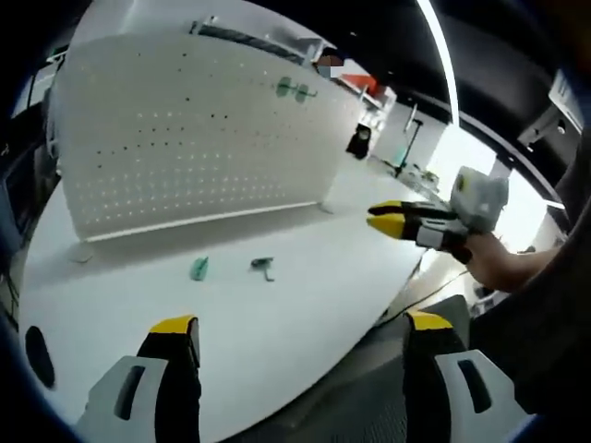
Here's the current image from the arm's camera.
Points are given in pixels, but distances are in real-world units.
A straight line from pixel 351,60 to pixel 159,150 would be one hundred seventy-three inches long.
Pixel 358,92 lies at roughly one hundred seventeen inches from the camera.
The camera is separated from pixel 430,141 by one hundred fifty-six inches.
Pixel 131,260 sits ten inches from the camera.
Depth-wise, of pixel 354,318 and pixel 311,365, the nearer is pixel 311,365.
